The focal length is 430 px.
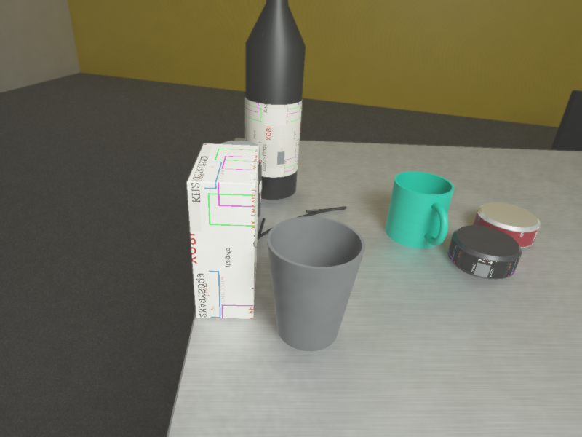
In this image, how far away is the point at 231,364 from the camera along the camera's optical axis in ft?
1.310

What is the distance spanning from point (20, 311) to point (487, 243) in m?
1.353

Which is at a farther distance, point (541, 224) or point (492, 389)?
point (541, 224)

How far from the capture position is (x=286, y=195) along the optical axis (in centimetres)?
70.9

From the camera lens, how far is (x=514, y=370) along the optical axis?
0.412 meters

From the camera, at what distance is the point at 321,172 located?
2.677 feet

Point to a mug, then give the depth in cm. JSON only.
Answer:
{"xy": [419, 209], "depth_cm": 56.9}

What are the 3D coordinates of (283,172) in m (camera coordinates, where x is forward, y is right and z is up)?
(0.684, -0.012, 0.074)

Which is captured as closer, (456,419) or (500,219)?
(456,419)

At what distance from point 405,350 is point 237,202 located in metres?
0.222

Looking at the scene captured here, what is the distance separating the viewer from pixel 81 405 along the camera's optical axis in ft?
3.434

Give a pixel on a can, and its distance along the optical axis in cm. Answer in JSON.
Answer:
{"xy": [484, 252], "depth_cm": 53.0}

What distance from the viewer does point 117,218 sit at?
184.5 cm

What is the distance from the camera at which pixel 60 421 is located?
1007mm

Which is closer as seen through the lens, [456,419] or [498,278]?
[456,419]

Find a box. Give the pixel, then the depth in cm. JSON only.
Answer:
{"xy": [224, 229], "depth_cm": 39.9}

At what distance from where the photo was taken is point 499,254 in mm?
527

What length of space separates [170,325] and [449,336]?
3.366 feet

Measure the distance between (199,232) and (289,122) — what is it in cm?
30.7

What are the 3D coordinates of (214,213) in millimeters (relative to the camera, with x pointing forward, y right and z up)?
(391, -69, 4)
